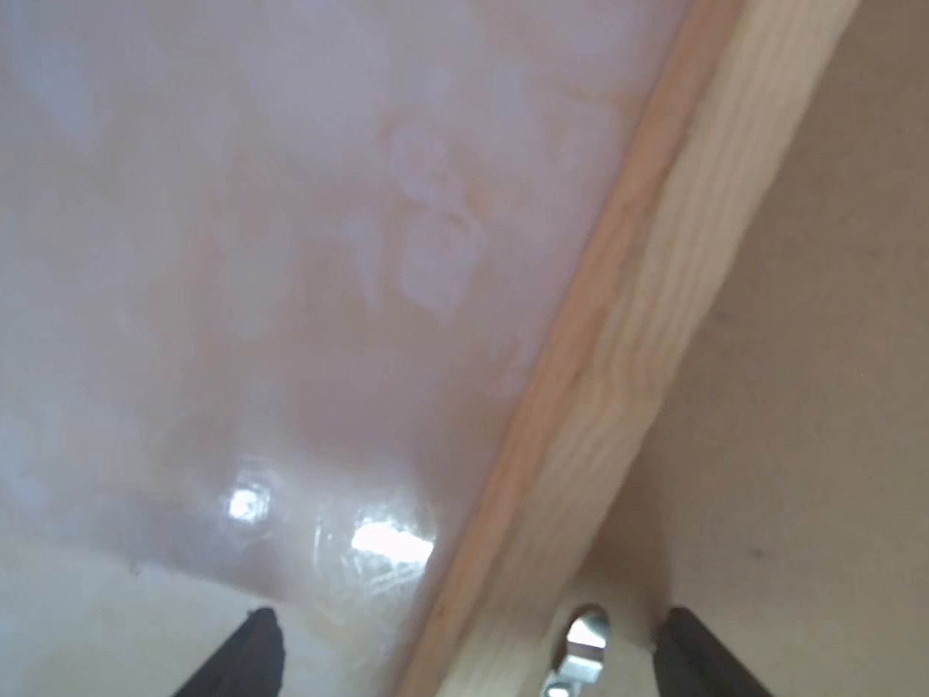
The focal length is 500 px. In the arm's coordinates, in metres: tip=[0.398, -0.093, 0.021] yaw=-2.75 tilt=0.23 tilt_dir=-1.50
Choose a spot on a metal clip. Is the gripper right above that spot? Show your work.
Metal clip: pixel (579, 652)
Where the gripper would land: (458, 600)
Error right in the picture ≈ 0.025 m
Error up in the picture ≈ -0.012 m
Picture right, in the arm's axes = (cos(yaw), sin(yaw)) = (cos(-2.75), sin(-2.75)) = (-0.924, -0.382)
Picture up, in the arm's axes = (-sin(yaw), cos(yaw)) = (0.382, -0.924)
Move = error right × picture right + error up × picture up = 0.025 × (-0.924, -0.382) + (-0.012) × (0.382, -0.924) = (-0.028, 0.002) m
Target = tip + move = (0.398, -0.093) + (-0.028, 0.002) = (0.370, -0.091) m
Length of the move = √((-0.028)² + 0.002²) = 0.028 m
Lined up (within 0.02 m)? 0.028 ≥ 0.02, so no
